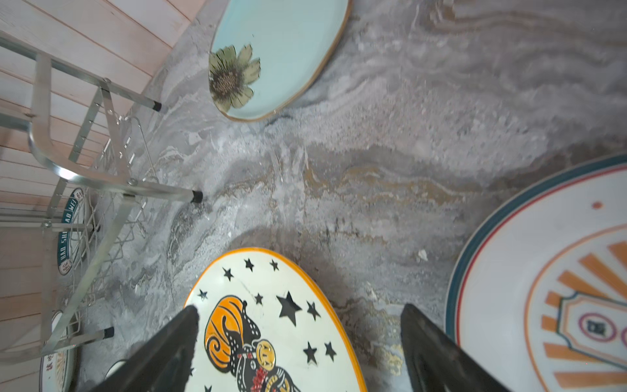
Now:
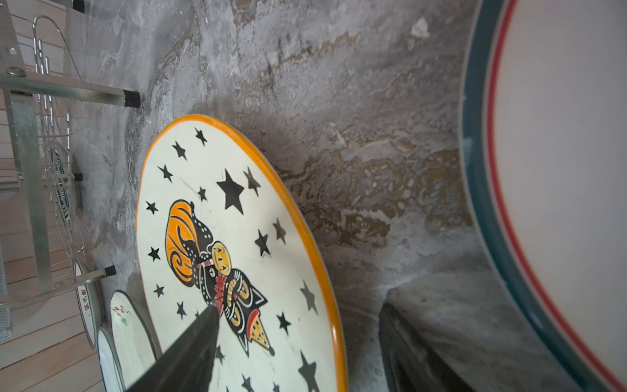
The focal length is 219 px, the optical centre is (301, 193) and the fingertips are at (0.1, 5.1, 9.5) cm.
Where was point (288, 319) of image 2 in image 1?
out of view
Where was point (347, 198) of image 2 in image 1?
[376, 334]
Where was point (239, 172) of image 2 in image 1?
[302, 299]
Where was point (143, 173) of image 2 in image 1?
[207, 269]
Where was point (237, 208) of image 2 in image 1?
[290, 320]
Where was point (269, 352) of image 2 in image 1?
out of view
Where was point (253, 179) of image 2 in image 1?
[315, 309]
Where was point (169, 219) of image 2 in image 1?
[216, 308]
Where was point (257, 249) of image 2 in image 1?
[304, 356]
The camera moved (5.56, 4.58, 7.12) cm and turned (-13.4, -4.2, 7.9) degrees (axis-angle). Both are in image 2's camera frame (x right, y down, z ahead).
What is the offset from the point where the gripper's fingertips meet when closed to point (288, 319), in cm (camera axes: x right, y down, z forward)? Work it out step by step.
Same point in image 1: out of view, so can't triangulate
Estimated depth ≈ 11.0 cm
Right of the camera ≈ -0.6 cm
Down from the camera ≈ 5.9 cm
Offset = (right, down, depth) − fingertips = (-0.6, 5.9, 11.0) − (0.1, 5.1, 9.5) = (-0.7, 0.8, 1.5) cm
If I closed now, would that point be between the fingertips? maybe
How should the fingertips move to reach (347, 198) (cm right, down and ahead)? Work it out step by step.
Same point in image 1: (376, 334)
Lens distortion: small, but non-square pixels can throw off triangulation
Estimated depth ≈ 10.1 cm
Right of the camera = (x − centre x) × depth ÷ focal length = (347 − 301) × 10.1 ÷ 219 = 2.1 cm
Down from the camera = (y − centre y) × depth ÷ focal length = (198 − 193) × 10.1 ÷ 219 = 0.2 cm
Offset = (right, down, depth) − fingertips = (2.1, 0.2, 10.1) − (0.1, 5.1, 9.5) = (2.0, -4.9, 0.6) cm
If I closed now, would that point be between the fingertips? no
